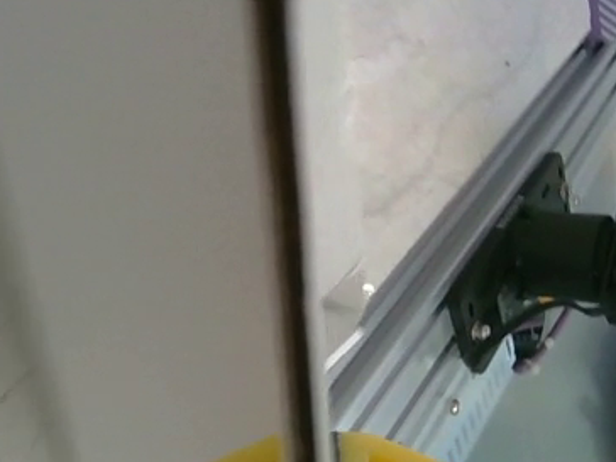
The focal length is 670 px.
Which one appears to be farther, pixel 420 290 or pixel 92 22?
pixel 420 290

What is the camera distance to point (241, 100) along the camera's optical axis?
0.213 meters

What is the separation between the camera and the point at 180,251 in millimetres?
215

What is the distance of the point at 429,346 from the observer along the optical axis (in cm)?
40.5

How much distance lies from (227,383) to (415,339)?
18.5 cm

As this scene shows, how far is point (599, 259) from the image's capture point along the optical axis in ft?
1.392

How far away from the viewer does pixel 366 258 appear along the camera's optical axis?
0.339 metres

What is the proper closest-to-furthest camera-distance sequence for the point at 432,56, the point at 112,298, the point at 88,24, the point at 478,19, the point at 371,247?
the point at 88,24 → the point at 112,298 → the point at 371,247 → the point at 432,56 → the point at 478,19

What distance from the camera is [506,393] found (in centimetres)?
50.1

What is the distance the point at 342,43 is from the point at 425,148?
0.098 m

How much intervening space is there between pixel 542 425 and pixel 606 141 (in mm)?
294

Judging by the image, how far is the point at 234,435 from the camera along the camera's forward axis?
23.6 centimetres

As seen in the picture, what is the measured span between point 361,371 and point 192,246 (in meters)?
0.164

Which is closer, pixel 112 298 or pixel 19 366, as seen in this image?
pixel 19 366

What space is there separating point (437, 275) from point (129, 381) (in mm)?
225

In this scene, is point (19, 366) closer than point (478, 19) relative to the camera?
Yes

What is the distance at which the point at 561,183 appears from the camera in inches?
21.48

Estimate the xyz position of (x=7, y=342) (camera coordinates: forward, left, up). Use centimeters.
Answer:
(19.9, 8.9, -3.3)

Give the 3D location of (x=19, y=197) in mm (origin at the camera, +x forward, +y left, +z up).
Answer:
(198, 86, 10)

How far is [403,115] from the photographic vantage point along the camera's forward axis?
1.190 ft

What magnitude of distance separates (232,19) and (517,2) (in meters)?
0.333

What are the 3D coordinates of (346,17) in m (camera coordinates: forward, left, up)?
(0.314, -0.018, 0.101)

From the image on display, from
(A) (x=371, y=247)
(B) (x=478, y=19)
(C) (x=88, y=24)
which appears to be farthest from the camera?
(B) (x=478, y=19)
